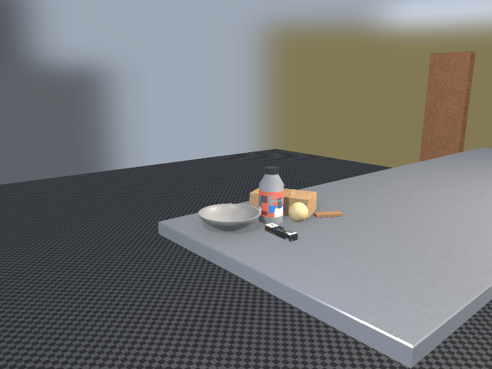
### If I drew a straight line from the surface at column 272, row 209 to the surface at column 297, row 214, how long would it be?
about 0.053 m

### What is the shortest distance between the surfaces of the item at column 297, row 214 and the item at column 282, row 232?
about 0.056 m

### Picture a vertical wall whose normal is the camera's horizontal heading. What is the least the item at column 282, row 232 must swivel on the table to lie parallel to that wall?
about 54 degrees

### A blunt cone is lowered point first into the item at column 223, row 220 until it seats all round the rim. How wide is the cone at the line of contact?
about 0.122 m

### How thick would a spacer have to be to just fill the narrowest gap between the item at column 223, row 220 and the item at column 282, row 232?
about 0.019 m

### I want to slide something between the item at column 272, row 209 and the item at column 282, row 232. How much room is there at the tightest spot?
about 0.031 m

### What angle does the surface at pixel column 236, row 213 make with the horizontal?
about 39 degrees

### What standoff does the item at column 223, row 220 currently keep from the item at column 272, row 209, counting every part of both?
about 0.011 m

